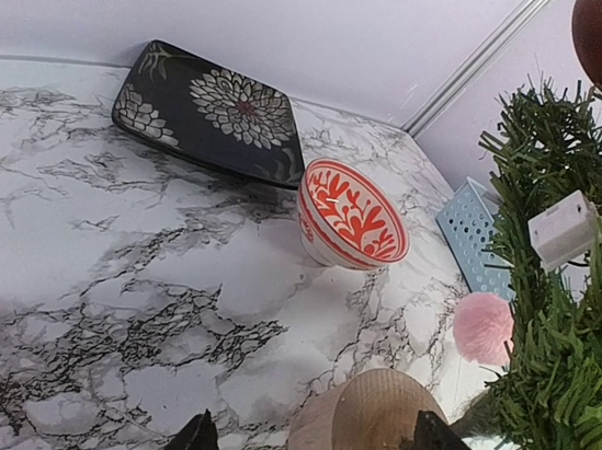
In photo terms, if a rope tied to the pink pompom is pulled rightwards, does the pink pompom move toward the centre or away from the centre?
away from the centre
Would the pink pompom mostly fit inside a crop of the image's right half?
yes
